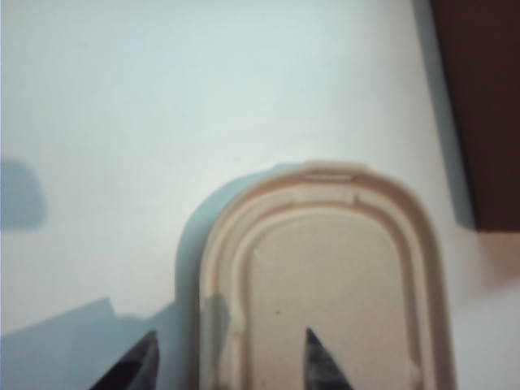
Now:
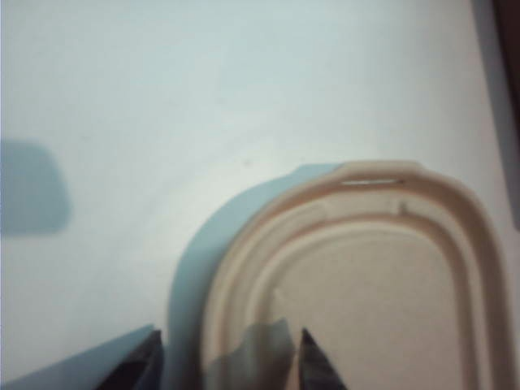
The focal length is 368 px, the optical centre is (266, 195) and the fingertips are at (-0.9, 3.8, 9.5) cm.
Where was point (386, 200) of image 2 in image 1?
[342, 191]
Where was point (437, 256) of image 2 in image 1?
[385, 238]
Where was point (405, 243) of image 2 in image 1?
[359, 226]
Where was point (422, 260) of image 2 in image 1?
[373, 241]
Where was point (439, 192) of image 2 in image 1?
[386, 188]
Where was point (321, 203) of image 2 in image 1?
[290, 190]
